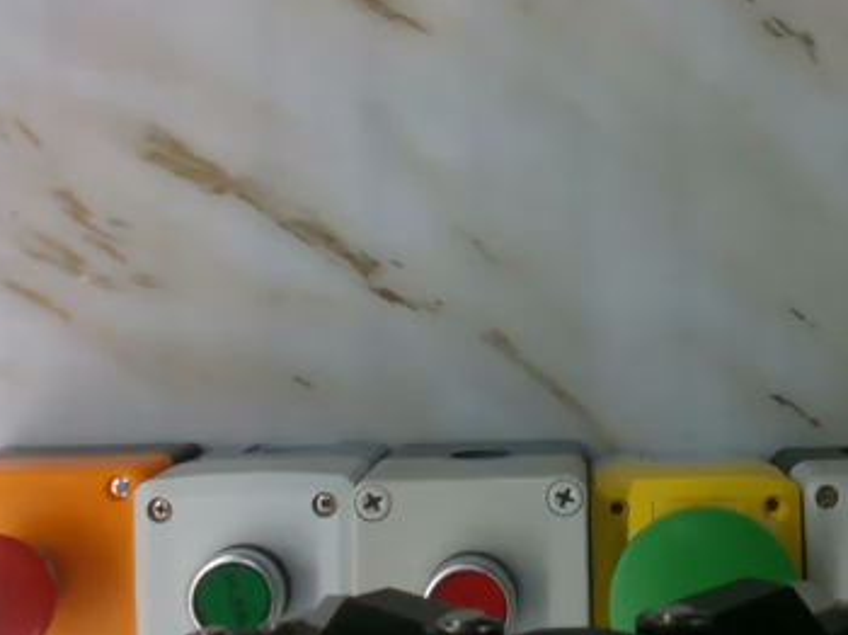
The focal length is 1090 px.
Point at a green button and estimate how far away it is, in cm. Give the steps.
Position in the image: (703, 548)
Edge pixels: (612, 585), (769, 535)
Apparent size = sqrt((769 - 612)^2 + (585 - 535)^2) = 165 px
Real size ≈ 5.1 cm
Depth = focal length * real size / apparent size = 1090 * 5.1 / 165 = 33.7 cm
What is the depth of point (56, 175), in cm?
42.0
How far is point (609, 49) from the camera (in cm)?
42.5
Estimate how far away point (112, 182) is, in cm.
42.1
